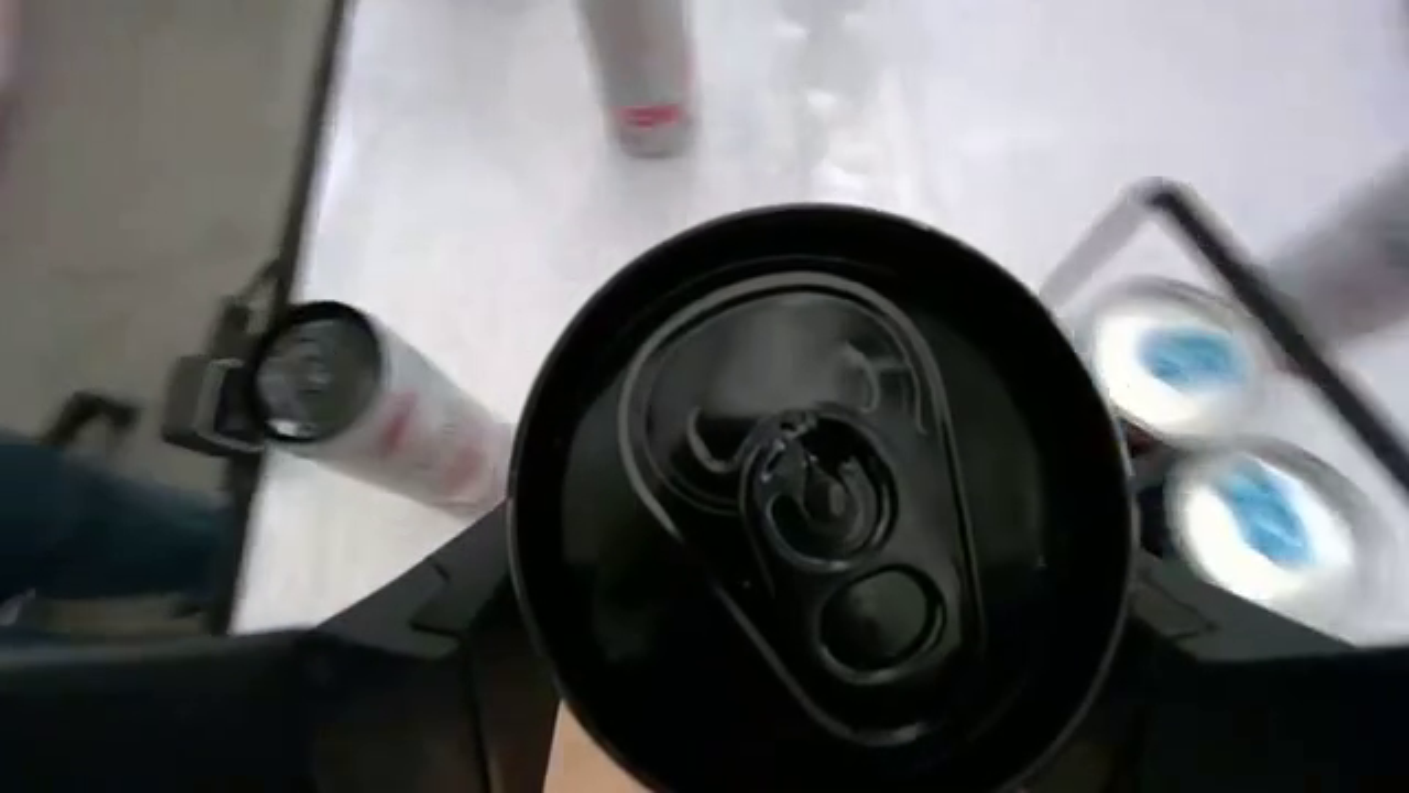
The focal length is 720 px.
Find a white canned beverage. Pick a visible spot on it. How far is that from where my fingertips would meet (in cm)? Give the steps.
Where the fingertips would meet: pixel (771, 516), depth ~ 10.9 cm
White canned beverage: pixel (359, 406), depth ~ 24.9 cm
Forward = object depth - fingertip depth = 24.9 - 10.9 = 14.0 cm
Right of the fingertips ~ -12.9 cm
Down from the fingertips ~ -1.4 cm
Total distance = sqrt(forward**2 + right**2 + down**2) = sqrt(14.0**2 + (-12.9)**2 + (-1.4)**2) = 19.1 cm
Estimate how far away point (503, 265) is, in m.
0.440
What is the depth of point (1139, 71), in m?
0.458
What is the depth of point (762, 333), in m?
0.079
